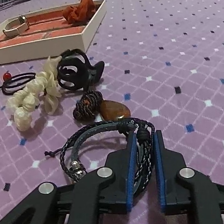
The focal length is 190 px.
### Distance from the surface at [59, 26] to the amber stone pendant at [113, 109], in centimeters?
Approx. 34.6 cm.

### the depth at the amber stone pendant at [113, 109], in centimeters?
Approx. 17.4 cm.

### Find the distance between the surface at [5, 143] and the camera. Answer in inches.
Approx. 6.9 in.

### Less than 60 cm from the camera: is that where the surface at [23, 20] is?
Yes.

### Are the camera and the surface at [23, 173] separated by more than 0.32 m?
No.

